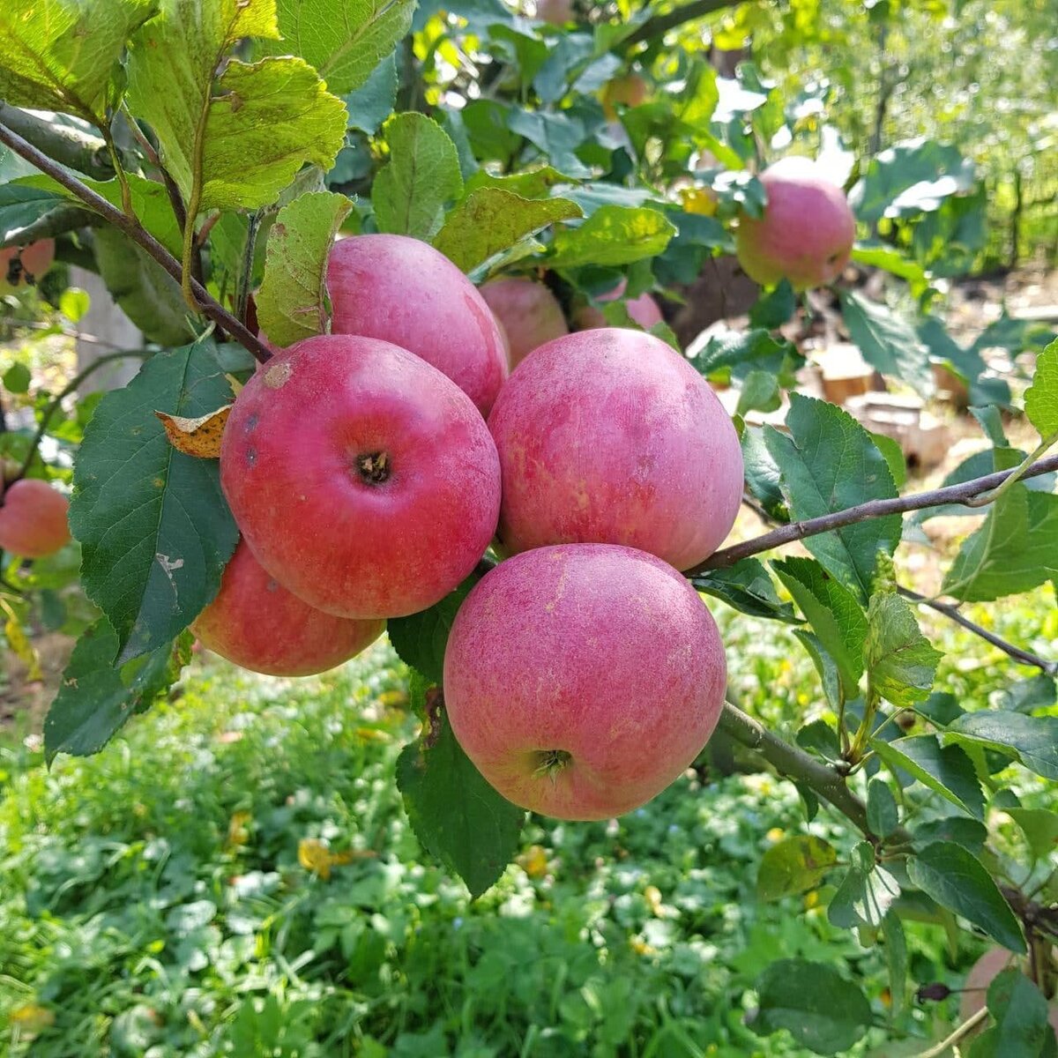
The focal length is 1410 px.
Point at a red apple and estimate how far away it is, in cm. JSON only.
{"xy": [360, 477], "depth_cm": 37.9}
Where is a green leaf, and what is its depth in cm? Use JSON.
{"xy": [152, 504], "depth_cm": 40.3}
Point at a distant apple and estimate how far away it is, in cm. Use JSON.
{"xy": [798, 228], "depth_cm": 73.9}
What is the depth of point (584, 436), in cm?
40.0
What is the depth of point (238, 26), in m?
0.339
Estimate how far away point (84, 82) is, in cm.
34.9
